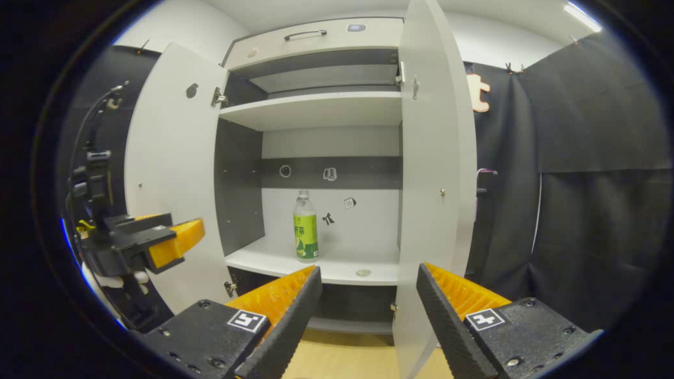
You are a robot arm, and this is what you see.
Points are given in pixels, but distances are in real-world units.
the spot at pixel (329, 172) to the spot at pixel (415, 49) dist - 49 cm.
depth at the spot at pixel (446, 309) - 8 cm.
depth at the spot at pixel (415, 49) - 22 cm.
